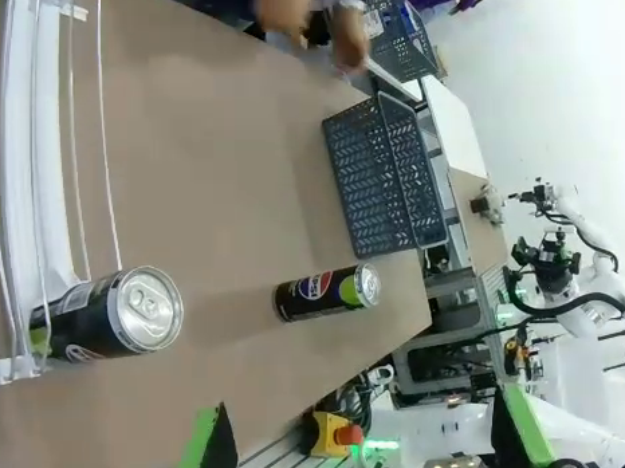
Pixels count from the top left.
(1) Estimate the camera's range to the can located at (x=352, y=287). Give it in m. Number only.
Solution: 0.594
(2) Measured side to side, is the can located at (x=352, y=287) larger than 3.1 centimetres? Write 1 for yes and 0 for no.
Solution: 1
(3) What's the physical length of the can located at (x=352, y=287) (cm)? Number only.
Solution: 14.6
